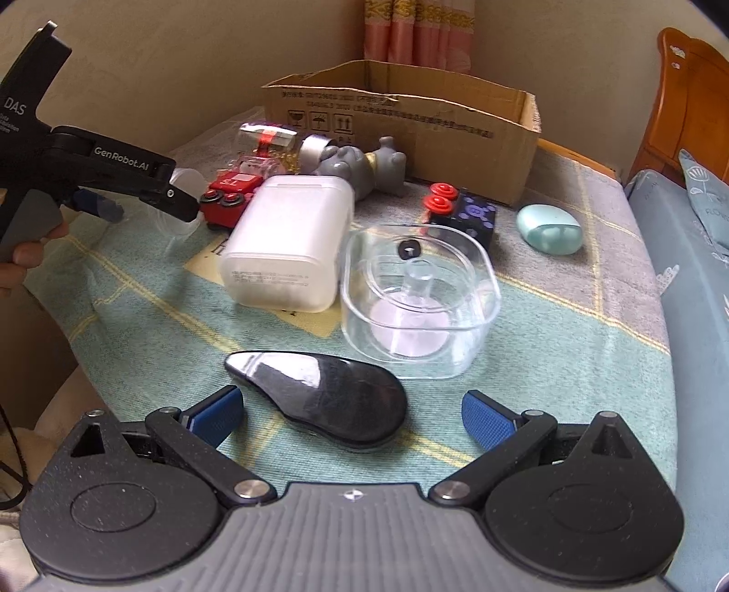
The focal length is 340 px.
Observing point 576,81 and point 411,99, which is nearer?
point 411,99

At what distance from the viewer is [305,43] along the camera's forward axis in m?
0.499

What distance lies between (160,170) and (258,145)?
0.141m

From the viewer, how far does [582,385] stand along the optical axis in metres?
0.158

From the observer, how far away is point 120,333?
17.3 centimetres

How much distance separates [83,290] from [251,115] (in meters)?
0.357

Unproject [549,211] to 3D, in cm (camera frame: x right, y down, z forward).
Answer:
(15.6, -8.1, 23.1)

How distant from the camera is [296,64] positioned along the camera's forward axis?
0.509 meters

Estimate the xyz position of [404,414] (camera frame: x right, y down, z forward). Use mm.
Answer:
(21, 43, 139)

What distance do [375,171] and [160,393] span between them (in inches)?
8.47

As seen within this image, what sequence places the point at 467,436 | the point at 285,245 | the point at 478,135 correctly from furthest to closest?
the point at 478,135
the point at 285,245
the point at 467,436

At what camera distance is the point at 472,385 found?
6.32 inches

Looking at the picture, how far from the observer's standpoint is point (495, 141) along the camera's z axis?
22.7 centimetres

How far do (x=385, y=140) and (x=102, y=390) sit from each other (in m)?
0.270

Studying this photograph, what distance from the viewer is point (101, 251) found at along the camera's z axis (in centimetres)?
22.5

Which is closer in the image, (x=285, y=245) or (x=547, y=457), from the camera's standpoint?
(x=547, y=457)

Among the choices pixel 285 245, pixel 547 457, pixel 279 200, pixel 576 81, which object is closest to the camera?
pixel 547 457

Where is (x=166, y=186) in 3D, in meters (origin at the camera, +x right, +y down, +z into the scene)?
(-0.103, -0.069, 0.156)

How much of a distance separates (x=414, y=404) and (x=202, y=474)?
0.367ft

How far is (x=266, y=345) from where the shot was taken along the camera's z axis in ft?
0.569

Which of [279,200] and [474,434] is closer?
[474,434]

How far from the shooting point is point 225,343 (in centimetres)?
17.3

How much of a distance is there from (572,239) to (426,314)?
14.5cm
